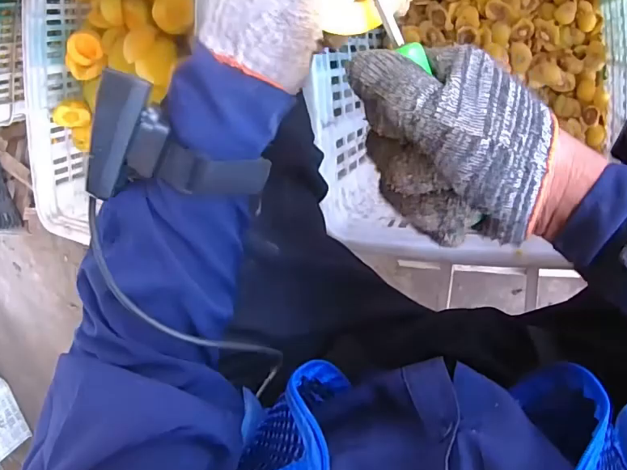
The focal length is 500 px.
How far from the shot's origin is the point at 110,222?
0.960 feet

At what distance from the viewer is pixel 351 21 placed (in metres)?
0.240

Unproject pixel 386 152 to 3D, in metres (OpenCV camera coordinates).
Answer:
(0.039, -0.043, 0.258)

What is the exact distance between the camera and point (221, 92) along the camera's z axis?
9.59 inches

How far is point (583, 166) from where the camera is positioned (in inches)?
8.57

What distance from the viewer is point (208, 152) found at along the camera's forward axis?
0.259m

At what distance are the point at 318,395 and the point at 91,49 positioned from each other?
23.31 inches

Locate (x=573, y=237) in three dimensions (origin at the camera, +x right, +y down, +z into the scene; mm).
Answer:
(135, 4, 235)

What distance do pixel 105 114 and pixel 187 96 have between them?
0.048 metres

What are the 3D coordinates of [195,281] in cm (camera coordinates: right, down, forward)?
(-7.2, 2.9, 29.6)

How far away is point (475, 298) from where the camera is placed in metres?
0.819

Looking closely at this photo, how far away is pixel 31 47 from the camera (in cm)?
63.7

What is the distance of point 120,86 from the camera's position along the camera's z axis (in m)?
0.248

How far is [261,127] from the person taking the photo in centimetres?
26.7
